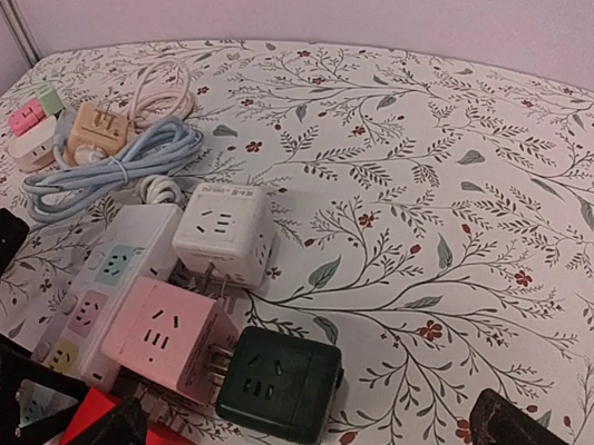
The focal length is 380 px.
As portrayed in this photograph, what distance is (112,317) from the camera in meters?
0.224

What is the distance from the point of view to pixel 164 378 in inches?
7.42

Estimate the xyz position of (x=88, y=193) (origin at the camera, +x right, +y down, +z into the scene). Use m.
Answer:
(-0.180, -0.026, 0.294)

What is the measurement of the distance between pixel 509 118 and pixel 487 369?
0.287 m

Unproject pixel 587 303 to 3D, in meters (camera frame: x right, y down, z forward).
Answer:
(0.234, 0.065, 0.239)

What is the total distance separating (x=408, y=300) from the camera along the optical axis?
264mm

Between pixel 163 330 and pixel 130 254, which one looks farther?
pixel 130 254

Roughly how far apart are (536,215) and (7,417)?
16.09 inches

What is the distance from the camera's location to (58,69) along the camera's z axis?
0.591 metres

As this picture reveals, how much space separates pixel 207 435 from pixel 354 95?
0.370 metres

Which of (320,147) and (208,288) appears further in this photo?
(320,147)

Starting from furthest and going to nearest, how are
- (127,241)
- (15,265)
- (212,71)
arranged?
(212,71), (15,265), (127,241)

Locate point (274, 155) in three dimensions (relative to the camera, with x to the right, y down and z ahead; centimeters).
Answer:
(-2.2, -6.6, 36.7)

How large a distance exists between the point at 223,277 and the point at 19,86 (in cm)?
67.5

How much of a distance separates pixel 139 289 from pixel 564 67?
0.553m

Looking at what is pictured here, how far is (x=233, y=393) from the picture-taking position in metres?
0.182

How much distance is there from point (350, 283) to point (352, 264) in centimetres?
1.6

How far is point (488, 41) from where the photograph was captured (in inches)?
16.42

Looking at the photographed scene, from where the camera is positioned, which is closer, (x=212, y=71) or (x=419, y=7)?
(x=419, y=7)

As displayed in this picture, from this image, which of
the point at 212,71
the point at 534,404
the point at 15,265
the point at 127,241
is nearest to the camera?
the point at 534,404

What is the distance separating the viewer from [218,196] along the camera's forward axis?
0.871ft

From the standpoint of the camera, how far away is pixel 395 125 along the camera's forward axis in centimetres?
37.8

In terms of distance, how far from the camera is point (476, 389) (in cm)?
21.8
